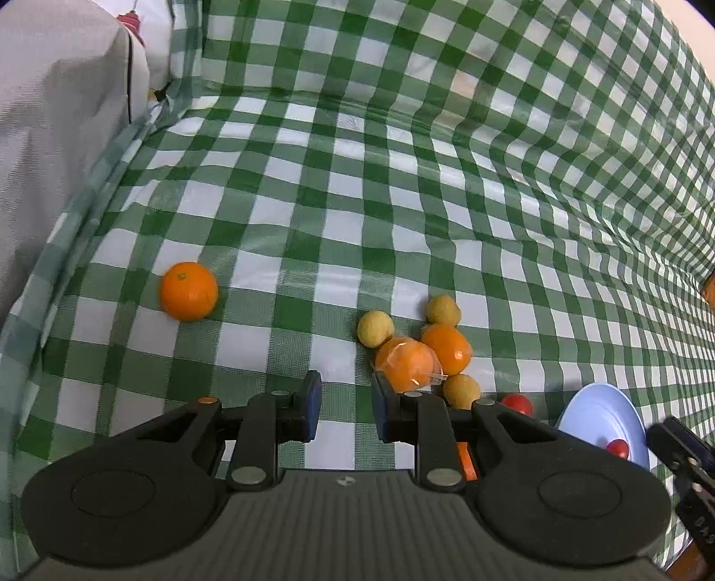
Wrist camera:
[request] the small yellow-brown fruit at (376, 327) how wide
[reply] 2.7 cm
